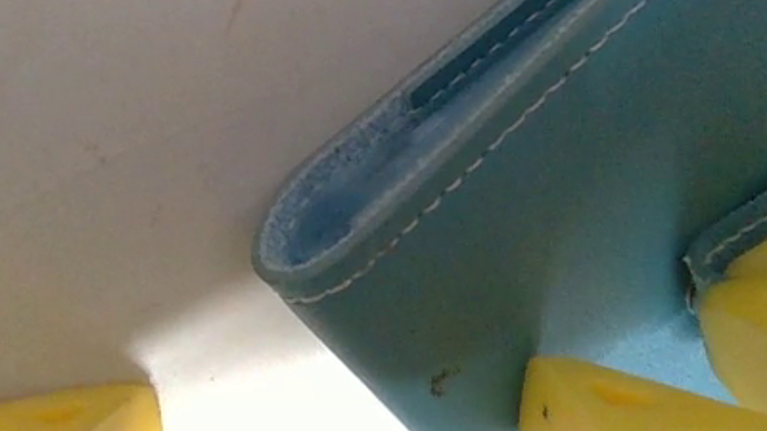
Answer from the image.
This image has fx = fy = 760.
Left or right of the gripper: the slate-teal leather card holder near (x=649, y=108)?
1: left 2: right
2
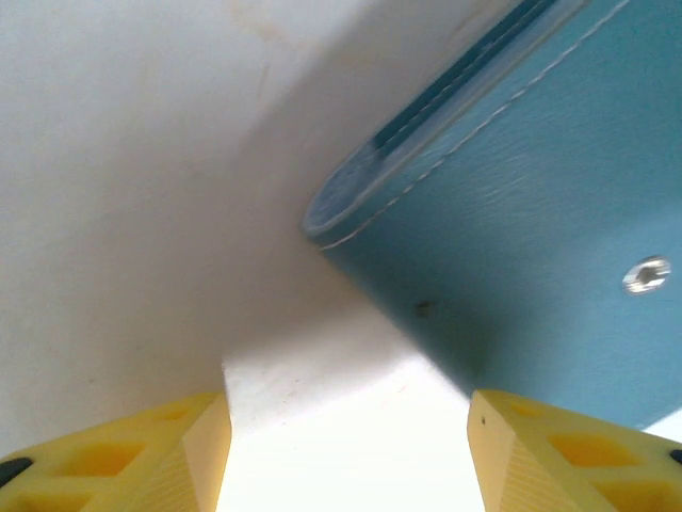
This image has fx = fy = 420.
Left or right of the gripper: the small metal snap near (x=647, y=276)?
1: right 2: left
1
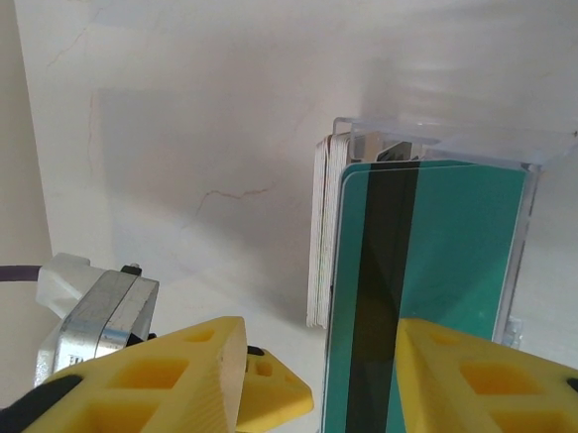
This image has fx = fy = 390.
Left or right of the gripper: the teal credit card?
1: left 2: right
2
